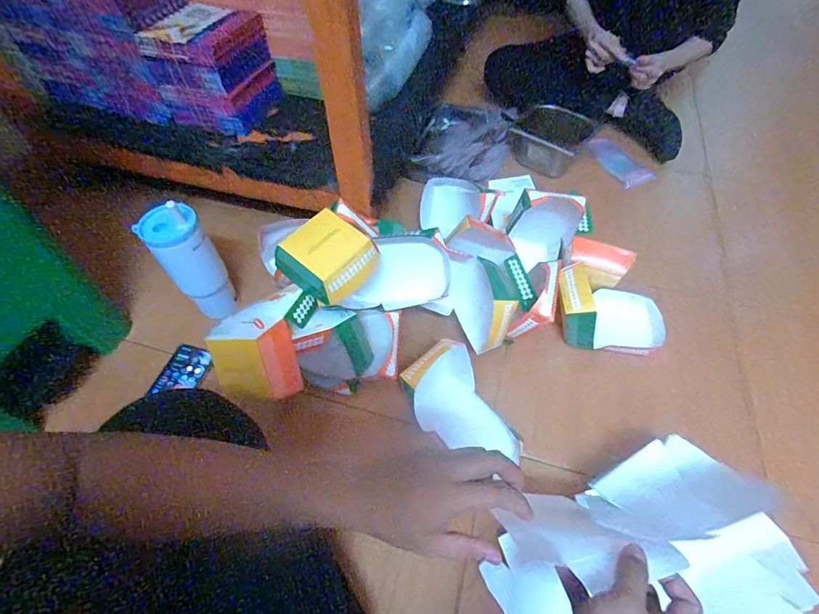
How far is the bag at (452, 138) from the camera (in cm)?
101.9
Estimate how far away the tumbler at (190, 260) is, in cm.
69.1
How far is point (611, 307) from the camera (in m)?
0.654
